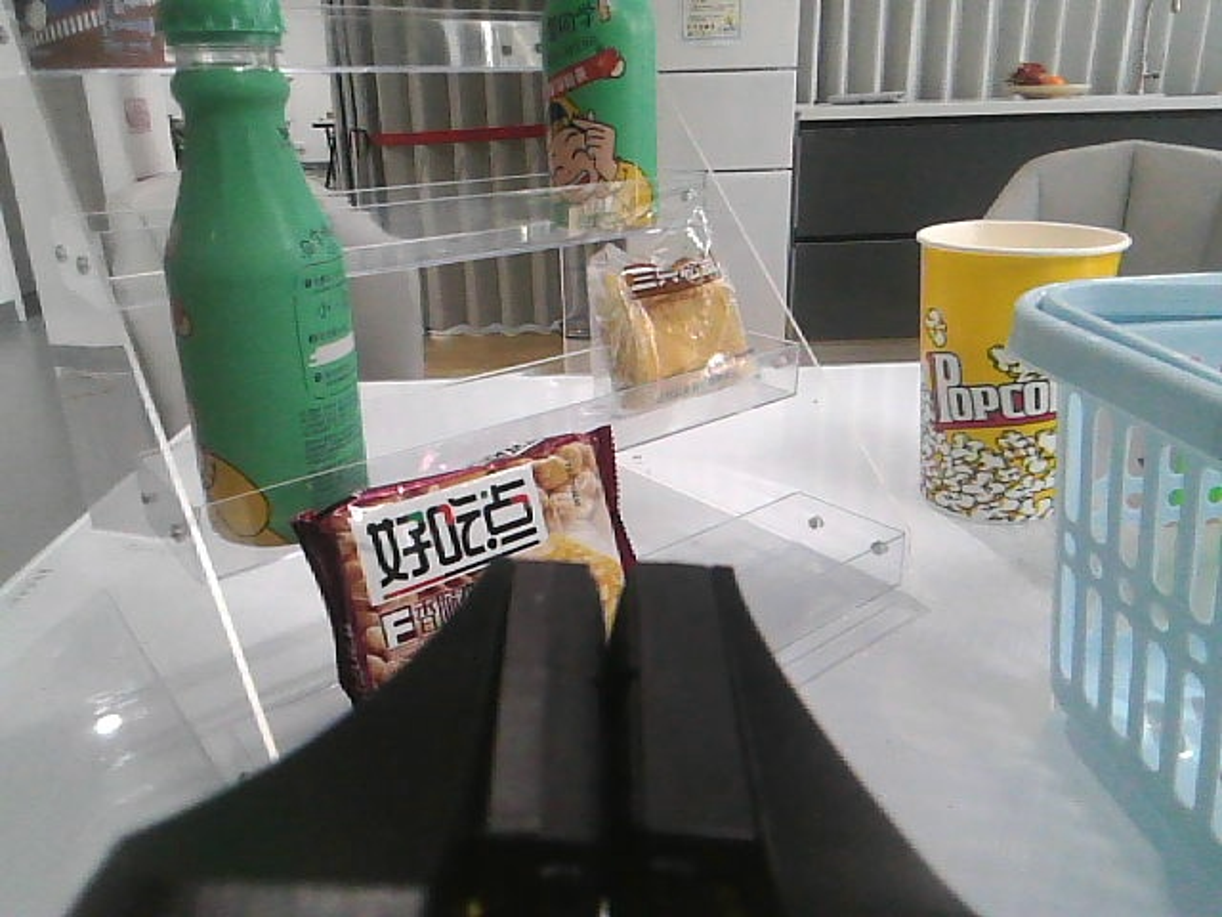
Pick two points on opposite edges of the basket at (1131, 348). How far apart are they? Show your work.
True span ≈ 20.5 cm
Edges: (1116, 279), (1116, 789)
Span in pixels = 789 - 279 = 510 px
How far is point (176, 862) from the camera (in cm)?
6.0
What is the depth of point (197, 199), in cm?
34.1
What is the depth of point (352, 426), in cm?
38.4
